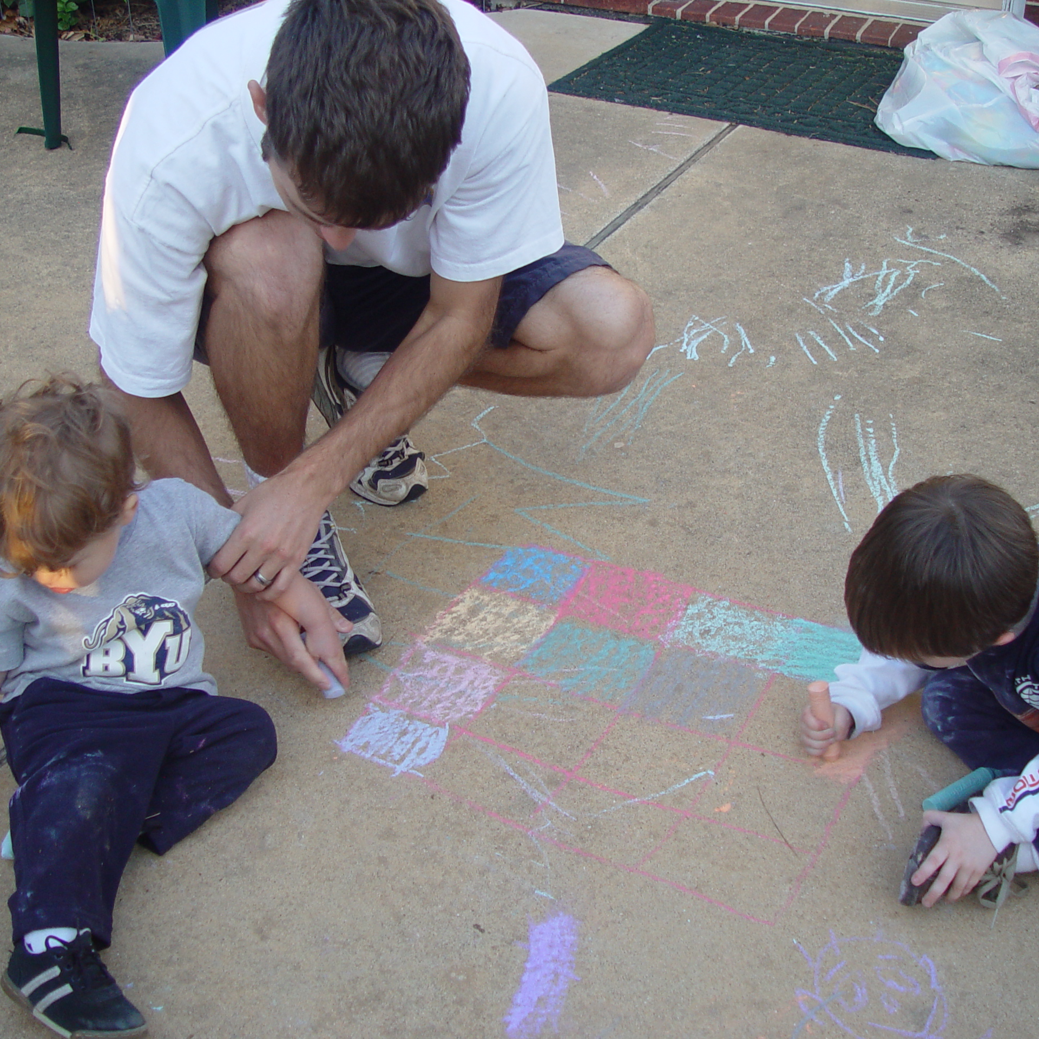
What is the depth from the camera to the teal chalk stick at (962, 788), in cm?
141.4
